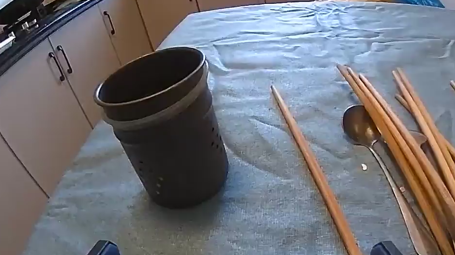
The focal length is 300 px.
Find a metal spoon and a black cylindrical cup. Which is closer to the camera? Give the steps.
Metal spoon: at (359, 129), depth ≈ 25.0 cm
Black cylindrical cup: at (155, 103), depth ≈ 16.6 cm
Compare the depths: 16.6 < 25.0
Closer: black cylindrical cup
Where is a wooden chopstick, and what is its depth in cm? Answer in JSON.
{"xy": [316, 172], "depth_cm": 22.8}
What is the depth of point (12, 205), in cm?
72.1
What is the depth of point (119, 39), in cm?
134.0
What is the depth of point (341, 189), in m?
0.219
